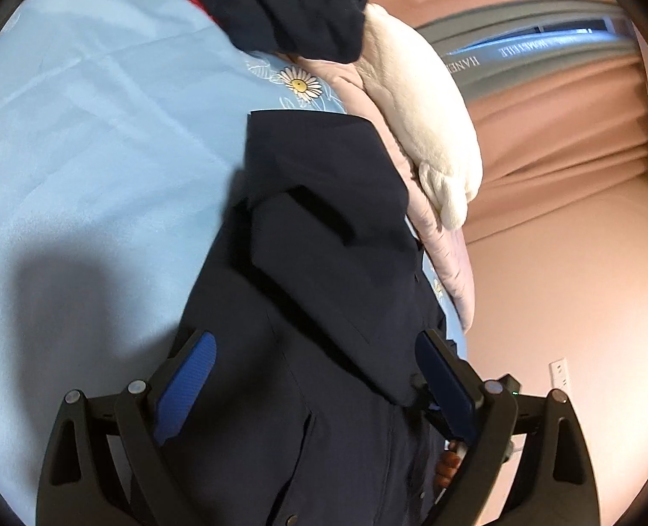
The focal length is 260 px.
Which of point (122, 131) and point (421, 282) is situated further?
point (421, 282)

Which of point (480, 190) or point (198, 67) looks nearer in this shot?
point (198, 67)

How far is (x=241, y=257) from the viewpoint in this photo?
174 mm

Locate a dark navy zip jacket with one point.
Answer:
(318,280)

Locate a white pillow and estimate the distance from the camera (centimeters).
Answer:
(420, 122), 42.9 centimeters

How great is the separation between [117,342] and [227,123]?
0.19 meters

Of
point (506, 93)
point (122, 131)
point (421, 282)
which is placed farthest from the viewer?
point (506, 93)

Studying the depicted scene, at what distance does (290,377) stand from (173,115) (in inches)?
8.24

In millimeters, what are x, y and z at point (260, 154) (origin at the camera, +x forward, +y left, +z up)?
(197, 51, 88)

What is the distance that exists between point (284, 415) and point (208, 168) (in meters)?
0.18

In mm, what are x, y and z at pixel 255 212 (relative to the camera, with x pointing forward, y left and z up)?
(172, 46, 34)

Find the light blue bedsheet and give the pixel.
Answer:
[82, 130]

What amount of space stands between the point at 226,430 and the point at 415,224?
589mm

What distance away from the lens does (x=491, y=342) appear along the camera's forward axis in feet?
3.67

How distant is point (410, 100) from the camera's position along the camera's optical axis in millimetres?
407

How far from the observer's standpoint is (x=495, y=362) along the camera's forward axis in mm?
1046

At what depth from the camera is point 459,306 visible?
2.645ft

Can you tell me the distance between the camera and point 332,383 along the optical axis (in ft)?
0.66

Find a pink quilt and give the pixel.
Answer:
(451,259)

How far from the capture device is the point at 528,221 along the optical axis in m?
1.28

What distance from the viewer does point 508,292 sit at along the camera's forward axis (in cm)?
119.6
